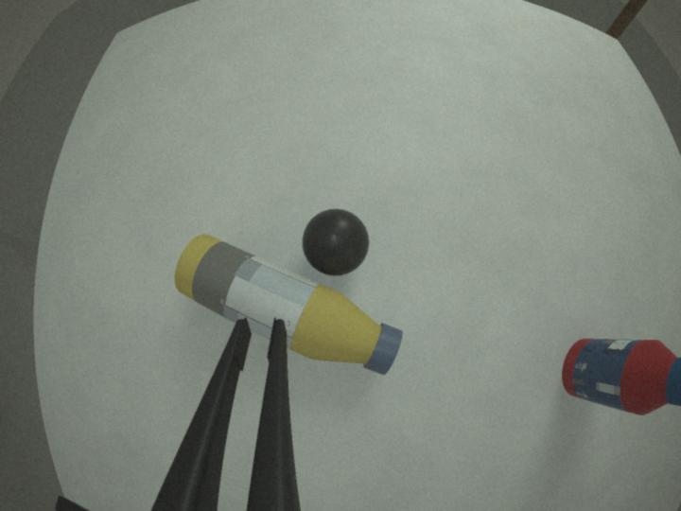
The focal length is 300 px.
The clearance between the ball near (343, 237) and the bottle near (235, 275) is 0.7 cm.
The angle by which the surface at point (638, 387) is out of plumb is 30°.
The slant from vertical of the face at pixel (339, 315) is 57°.
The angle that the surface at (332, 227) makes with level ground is 11°.
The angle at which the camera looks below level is 79°.
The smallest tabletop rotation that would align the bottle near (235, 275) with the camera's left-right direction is 23°.
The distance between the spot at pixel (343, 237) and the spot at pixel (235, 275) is 6.6 cm.
